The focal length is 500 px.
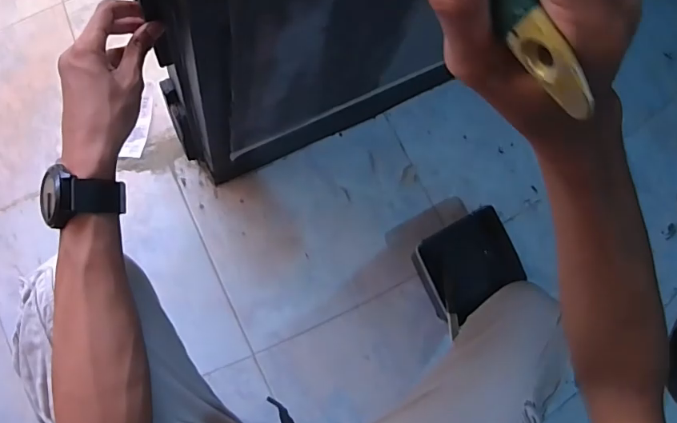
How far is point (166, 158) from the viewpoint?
2.664 ft

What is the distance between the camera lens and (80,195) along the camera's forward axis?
318 mm

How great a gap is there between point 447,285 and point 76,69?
0.673 meters

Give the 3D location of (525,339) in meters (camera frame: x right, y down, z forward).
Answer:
(0.243, 0.170, 0.594)

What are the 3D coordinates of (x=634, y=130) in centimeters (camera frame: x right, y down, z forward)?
(70.5, -15.3, 100.4)

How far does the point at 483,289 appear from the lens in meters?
0.879

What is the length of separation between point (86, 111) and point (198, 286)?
0.497m

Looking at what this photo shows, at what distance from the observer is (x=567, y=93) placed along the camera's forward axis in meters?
0.143

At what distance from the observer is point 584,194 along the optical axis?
22.4cm

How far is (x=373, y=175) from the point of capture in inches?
34.27

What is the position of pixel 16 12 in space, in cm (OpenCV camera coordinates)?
(-67.0, -40.3, 81.4)

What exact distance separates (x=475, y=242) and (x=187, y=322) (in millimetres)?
501

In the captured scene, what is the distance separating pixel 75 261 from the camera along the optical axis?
1.041 ft

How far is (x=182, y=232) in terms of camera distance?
0.797 m

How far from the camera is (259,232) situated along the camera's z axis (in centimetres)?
81.6
